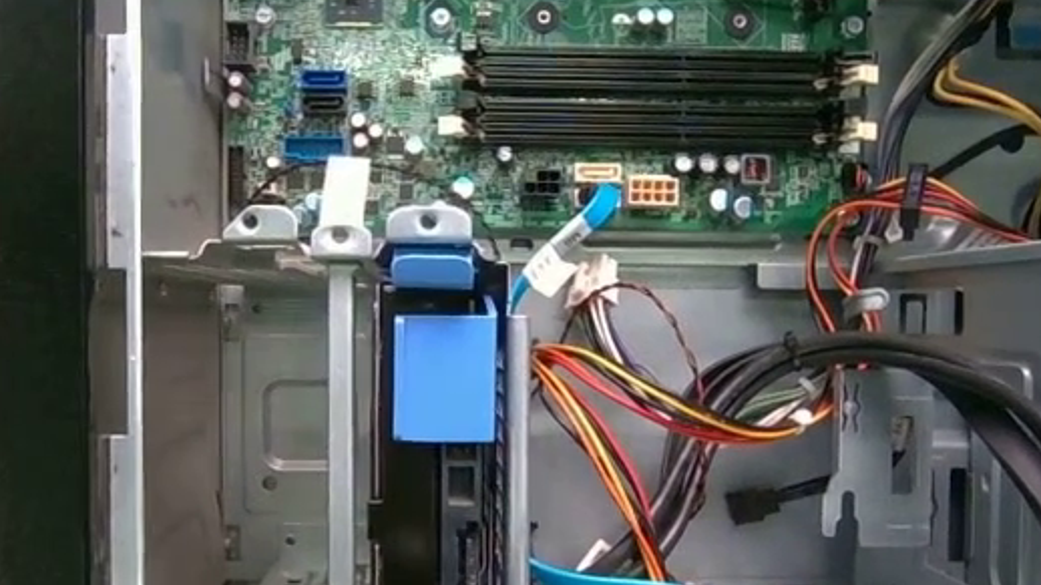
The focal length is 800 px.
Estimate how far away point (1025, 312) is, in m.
0.225
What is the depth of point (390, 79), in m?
0.302
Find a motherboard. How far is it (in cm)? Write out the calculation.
Pixel: (505, 25)
Opposite edges: (226, 40), (865, 40)
Apparent size = 865 - 226 = 639 px
Actual size ≈ 24.5 cm
Distance from the camera = focal length * actual size / apparent size = 800 * 24.5 / 639 = 30.7 cm
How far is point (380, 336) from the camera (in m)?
0.167
